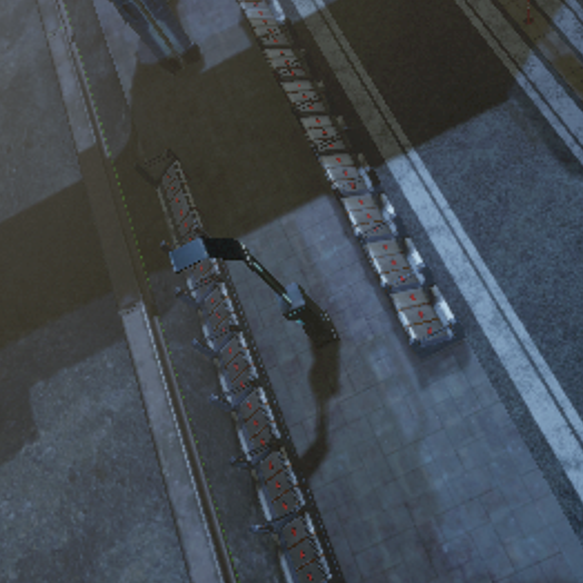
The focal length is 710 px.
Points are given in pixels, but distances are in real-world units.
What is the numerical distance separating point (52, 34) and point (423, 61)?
12039 millimetres

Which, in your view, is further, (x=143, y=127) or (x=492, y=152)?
(x=143, y=127)

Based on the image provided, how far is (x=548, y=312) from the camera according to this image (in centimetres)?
1434

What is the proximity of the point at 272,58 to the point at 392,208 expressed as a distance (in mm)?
4964

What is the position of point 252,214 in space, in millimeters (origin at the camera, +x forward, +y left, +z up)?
(16837, 937, 1899)

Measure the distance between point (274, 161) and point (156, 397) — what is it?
6057mm

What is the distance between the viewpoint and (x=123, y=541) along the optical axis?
16665 mm

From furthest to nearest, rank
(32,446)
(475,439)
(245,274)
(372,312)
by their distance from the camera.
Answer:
(32,446) → (245,274) → (372,312) → (475,439)

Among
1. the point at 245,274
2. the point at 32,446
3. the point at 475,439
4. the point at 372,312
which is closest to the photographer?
the point at 475,439

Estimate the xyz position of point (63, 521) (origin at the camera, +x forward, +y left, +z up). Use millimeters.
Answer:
(17199, 5159, -4968)

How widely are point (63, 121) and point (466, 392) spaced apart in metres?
14.1

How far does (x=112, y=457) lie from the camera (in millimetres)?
17299

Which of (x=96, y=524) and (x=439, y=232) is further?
(x=96, y=524)

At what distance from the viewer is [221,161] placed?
17543mm

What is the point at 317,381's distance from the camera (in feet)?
50.1

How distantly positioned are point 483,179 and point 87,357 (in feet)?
34.4

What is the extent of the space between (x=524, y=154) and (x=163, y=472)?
10.3 meters

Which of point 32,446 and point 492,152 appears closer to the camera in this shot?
point 492,152

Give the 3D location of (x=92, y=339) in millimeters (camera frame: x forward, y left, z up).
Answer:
(18373, 5040, -1071)

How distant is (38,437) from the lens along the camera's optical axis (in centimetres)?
1799

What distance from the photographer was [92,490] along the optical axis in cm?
1721

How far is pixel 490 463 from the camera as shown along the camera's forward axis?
1394 cm

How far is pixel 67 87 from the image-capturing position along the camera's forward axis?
20329 mm
